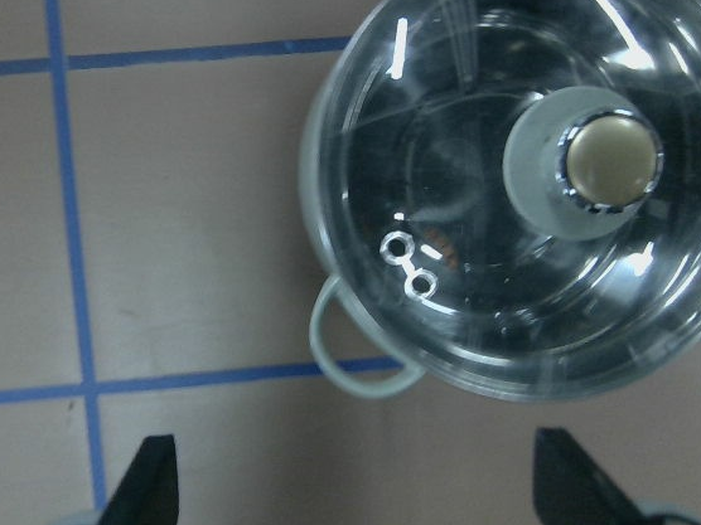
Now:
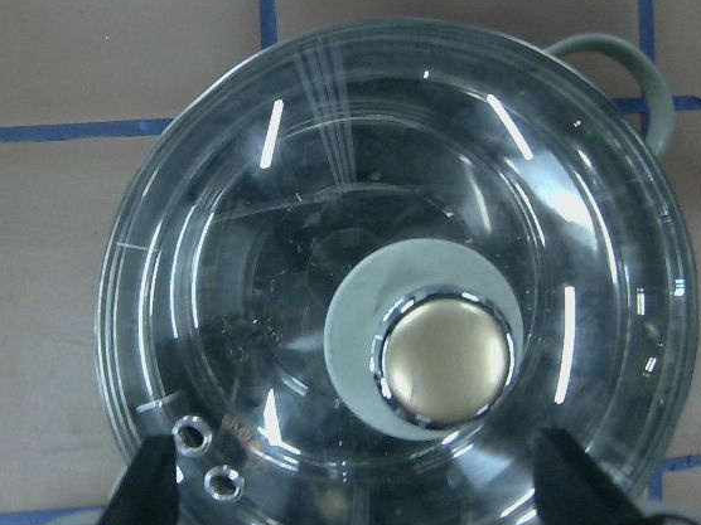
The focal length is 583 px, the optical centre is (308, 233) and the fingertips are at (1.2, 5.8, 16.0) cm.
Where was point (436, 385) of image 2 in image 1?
[610, 177]
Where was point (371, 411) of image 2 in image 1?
[541, 215]
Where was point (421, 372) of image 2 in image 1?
[597, 169]
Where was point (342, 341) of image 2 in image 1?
[521, 164]
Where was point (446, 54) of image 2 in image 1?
out of view
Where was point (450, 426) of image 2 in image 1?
[622, 208]
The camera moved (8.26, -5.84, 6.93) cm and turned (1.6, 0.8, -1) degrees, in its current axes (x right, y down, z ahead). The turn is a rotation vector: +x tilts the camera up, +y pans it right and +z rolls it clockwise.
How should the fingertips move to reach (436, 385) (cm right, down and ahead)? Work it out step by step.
In image 1: (610, 177)
Lens distortion: small
Corrected for the turn = (610, 177) rotated by (-1.6, -0.8, 1) degrees = (600, 199)
Parallax in y = 199 − 385 = -186 px
Pixels from centre = 199 − 233 = -34 px
Depth = (focal length × move down − pixels from centre × move ahead) ÷ parallax = (583 × (-5.84) − (-34) × 6.93) ÷ (-186) = (-3404.72 − (-235.62)) ÷ (-186) = -3169.1 ÷ (-186) = 17.0 cm
Right of the camera = (x − centre x) × depth ÷ focal length = (436 − 308) × 17.0 ÷ 583 = 3.7 cm
Down from the camera = (y − centre y) × depth ÷ focal length = (385 − 233) × 17.0 ÷ 583 = 4.4 cm
From the fingertips = (right, down, depth) − fingertips = (3.7, 4.4, 17.0) − (1.2, 5.8, 16.0) = (2.5, -1.4, 1.0) cm
Is that point where the fingertips would close? maybe
